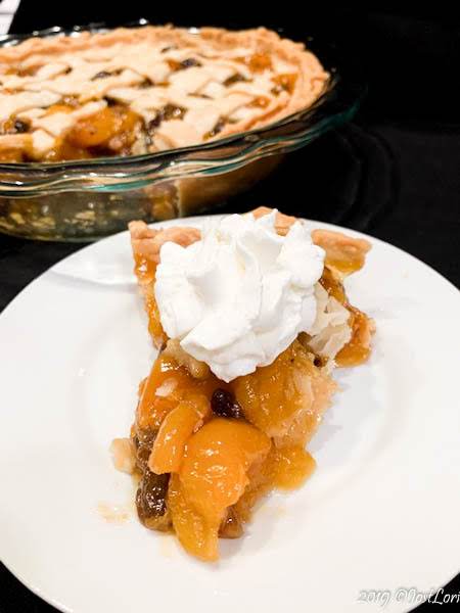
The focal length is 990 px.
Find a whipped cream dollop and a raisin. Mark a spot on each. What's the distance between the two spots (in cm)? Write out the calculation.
Whipped cream dollop: pixel (238, 292), depth ≈ 29.4 cm
Raisin: pixel (151, 498), depth ≈ 28.0 cm
Offset across the image ≈ 6.4 cm
Depth offset = 29.4 - 28.0 = 1.4 cm
Straight-line distance = √(offset across the image² + depth offset²) = √(6.4² + 1.4²) = 6.6 cm
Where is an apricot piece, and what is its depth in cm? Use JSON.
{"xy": [213, 481], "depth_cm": 27.2}
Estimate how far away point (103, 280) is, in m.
0.36
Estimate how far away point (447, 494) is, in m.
0.28
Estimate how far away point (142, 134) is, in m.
0.44
